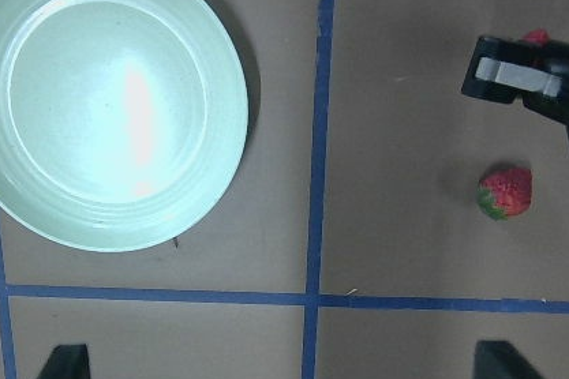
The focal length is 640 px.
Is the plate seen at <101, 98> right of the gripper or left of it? Left
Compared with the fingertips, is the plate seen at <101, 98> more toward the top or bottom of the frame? Top
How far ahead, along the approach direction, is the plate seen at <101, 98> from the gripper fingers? Approx. 29 centimeters
